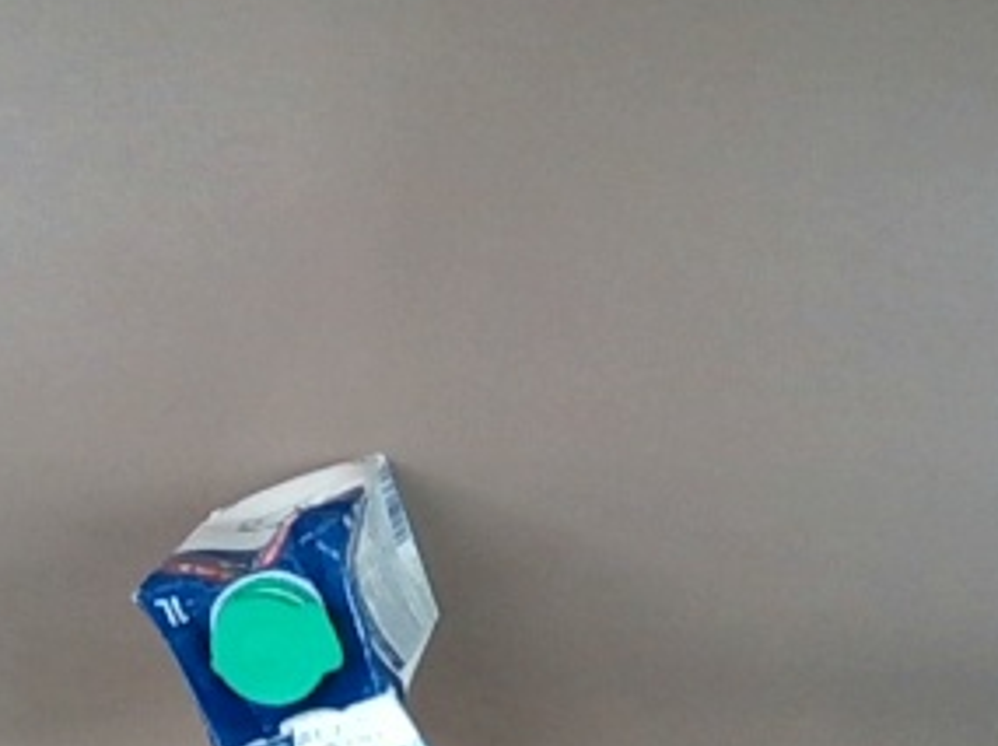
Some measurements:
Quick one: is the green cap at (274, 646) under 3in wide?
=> yes
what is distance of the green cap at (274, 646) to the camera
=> 0.346m
